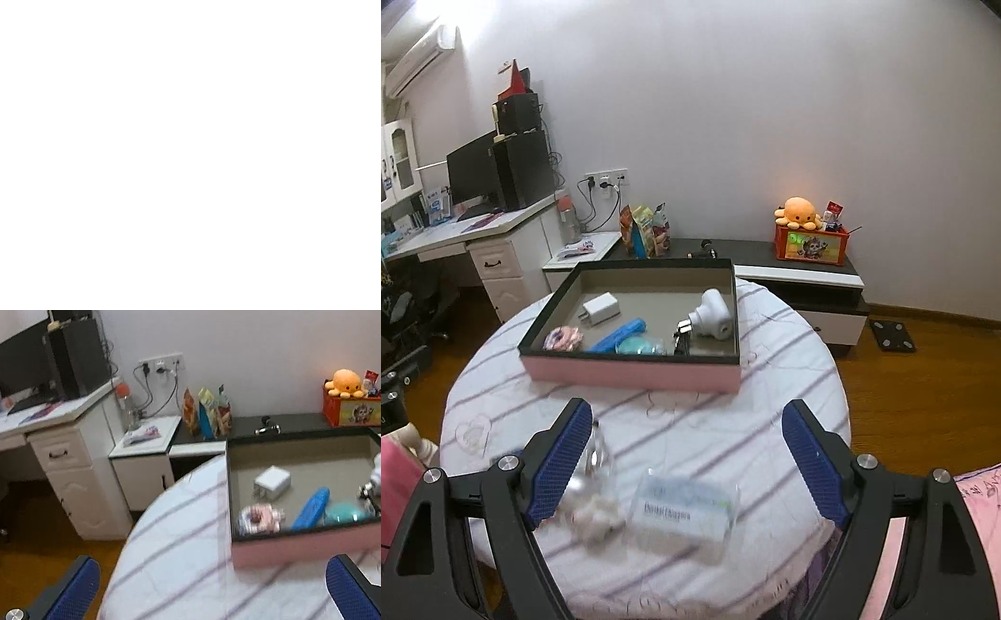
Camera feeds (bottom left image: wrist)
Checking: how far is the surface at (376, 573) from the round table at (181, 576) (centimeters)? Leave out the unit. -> 24
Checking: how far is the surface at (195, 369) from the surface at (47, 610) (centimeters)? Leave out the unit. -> 145
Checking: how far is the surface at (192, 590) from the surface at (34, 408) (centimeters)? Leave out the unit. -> 142
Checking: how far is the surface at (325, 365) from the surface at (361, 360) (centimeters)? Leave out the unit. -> 23
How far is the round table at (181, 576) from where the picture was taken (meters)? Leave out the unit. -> 0.31
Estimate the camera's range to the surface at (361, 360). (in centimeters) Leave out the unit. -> 121
